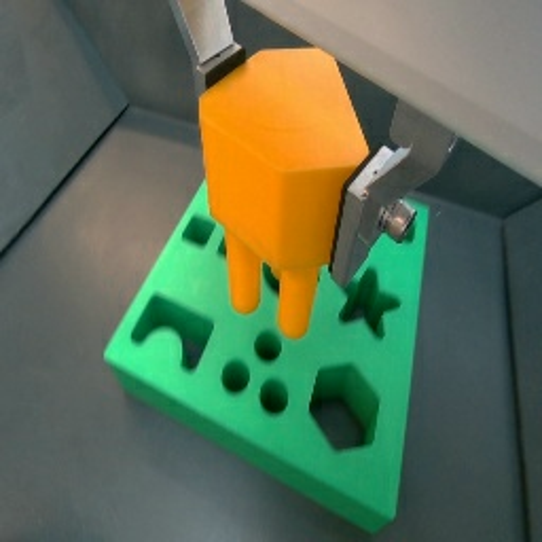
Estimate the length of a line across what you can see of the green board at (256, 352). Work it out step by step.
Real size ≈ 24.0 cm
Edges: (112, 337), (411, 370)
Size in the image = √((411 − 112)² + (370 − 337)²) = 301 px
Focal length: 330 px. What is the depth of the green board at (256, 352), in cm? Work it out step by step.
Depth = focal length × real size ÷ size in the image = 330 × 24.0 ÷ 301 = 26.3 cm
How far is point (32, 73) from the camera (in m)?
0.423
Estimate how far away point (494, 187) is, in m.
0.384
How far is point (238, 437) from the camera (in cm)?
23.8
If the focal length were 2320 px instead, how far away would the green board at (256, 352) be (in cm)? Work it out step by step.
Depth = focal length × real size ÷ size in the image = 2320 × 24.0 ÷ 301 = 185.0 cm
